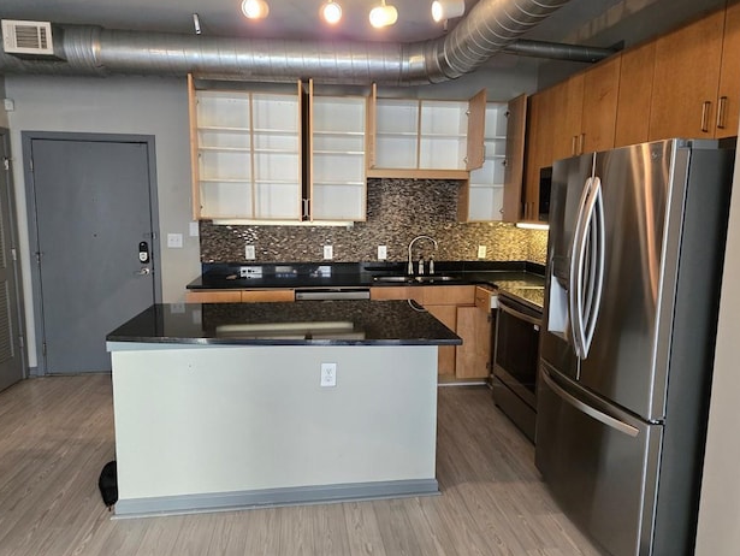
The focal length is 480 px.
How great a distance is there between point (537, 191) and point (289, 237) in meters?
2.15

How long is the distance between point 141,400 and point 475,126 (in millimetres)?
3109

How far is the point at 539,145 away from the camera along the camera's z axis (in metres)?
3.74

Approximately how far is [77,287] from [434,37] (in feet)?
11.9

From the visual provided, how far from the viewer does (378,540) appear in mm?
2136

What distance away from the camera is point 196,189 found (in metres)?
3.71

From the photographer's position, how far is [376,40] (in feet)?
12.1

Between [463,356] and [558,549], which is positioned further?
[463,356]

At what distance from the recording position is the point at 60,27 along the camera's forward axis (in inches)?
123

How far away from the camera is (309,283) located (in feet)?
12.9

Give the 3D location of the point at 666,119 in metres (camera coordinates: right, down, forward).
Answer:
(1.48, -0.79, 2.39)

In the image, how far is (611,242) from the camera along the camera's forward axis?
200cm

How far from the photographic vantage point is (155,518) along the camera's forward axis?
89.8 inches

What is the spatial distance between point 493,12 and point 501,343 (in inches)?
86.2

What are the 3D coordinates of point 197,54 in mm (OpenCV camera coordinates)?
(-1172, -1521, 3265)

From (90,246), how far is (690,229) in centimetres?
433

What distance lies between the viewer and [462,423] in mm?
3358

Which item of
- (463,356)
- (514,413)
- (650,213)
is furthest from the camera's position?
(463,356)

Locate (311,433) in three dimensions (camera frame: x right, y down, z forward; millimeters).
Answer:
(-291, 768, 2356)

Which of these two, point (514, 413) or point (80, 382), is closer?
point (514, 413)

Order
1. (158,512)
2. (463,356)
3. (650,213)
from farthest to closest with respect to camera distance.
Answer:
(463,356) > (158,512) > (650,213)

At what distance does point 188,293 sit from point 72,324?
4.28ft

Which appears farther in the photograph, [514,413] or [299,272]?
[299,272]
